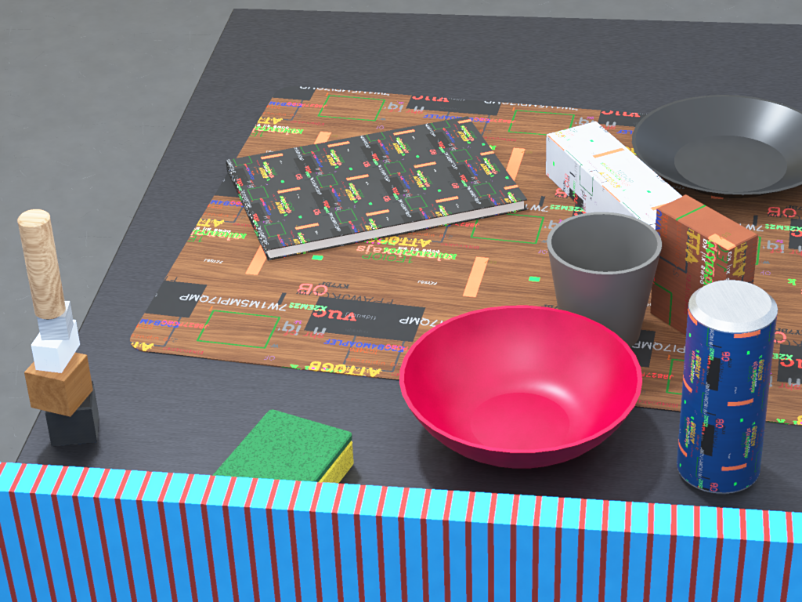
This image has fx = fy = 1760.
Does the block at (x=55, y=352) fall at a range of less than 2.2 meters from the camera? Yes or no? yes
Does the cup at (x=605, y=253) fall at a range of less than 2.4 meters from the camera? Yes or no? yes
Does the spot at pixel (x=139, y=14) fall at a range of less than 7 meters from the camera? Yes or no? yes
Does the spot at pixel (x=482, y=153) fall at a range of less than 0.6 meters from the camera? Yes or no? no
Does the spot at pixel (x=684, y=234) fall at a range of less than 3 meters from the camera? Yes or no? yes
